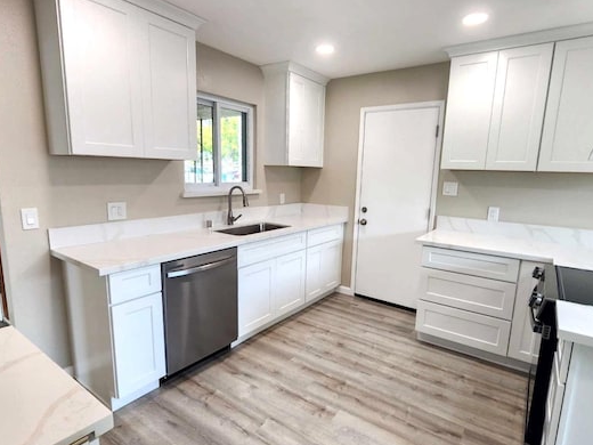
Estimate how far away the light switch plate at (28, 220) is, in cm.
205.3
